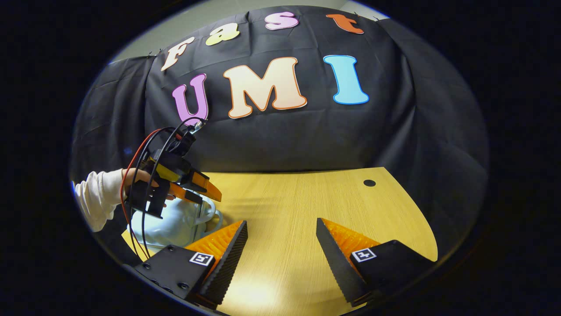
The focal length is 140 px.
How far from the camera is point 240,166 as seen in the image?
797mm

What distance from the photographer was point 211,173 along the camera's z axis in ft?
2.779

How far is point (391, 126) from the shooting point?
54.1cm

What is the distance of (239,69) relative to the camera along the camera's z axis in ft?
1.799

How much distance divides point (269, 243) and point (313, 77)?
0.765 meters

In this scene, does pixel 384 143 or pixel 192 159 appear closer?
pixel 384 143

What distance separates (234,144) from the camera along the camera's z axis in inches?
28.85

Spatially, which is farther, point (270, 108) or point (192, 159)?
point (192, 159)

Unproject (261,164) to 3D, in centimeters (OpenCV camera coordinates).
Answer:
(-10.3, 1.3, 76.8)

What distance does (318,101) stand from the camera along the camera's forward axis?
57.5 centimetres

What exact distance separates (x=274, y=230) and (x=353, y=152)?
560mm

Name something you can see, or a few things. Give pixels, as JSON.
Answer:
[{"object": "case", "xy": [175, 224]}]

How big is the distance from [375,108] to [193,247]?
793 millimetres

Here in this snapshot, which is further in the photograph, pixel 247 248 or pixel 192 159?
pixel 192 159

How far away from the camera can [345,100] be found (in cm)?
54.5

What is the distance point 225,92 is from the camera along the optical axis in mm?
608

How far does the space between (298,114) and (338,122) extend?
7.77 inches

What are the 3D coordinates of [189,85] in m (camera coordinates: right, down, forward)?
(-0.541, -0.515, 0.584)
